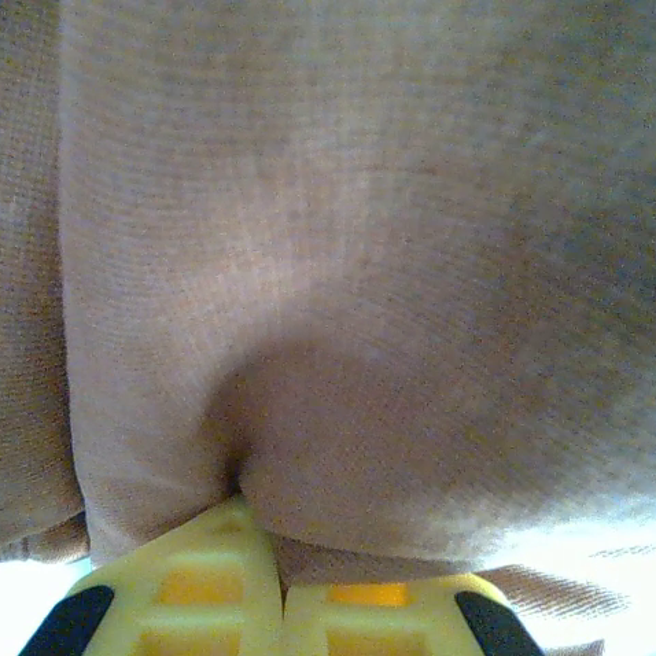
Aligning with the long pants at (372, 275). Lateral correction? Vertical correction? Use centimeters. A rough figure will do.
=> right 1 centimetre; up 5 centimetres
